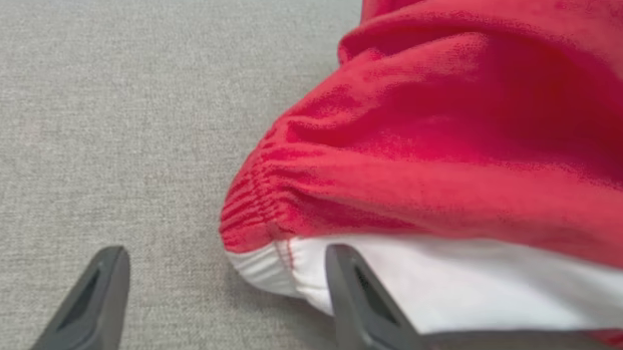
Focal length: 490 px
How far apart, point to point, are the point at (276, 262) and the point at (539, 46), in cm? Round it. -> They're about 8 centimetres apart.
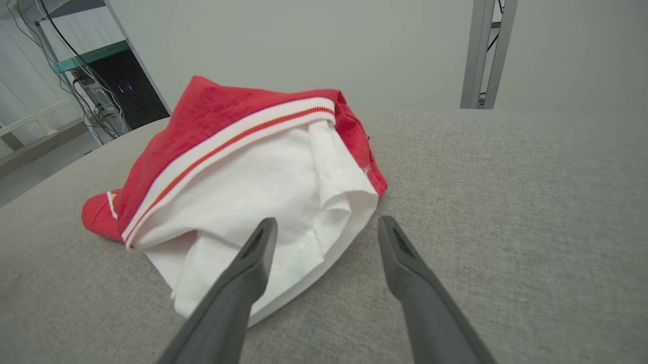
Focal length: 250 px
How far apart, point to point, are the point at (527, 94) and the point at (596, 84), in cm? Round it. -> They're about 10 centimetres apart.
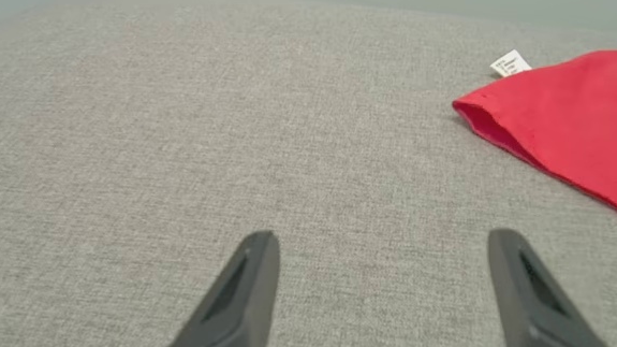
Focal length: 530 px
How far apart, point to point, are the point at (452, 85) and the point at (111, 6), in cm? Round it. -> They're about 26 centimetres apart.
